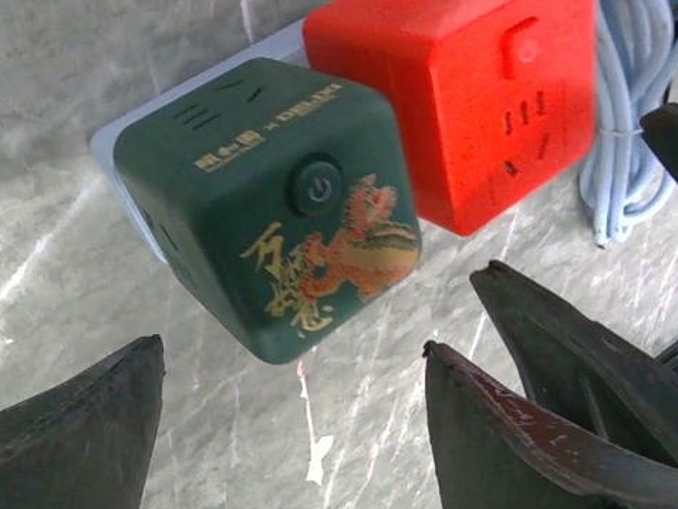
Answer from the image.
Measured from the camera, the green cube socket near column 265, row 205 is 13 centimetres away.
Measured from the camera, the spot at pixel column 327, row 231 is 15 centimetres away.
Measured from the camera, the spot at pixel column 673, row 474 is 7 centimetres away.
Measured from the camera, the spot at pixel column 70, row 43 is 18 centimetres away.
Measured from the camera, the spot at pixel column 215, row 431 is 27 centimetres away.
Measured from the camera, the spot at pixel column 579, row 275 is 40 centimetres away.
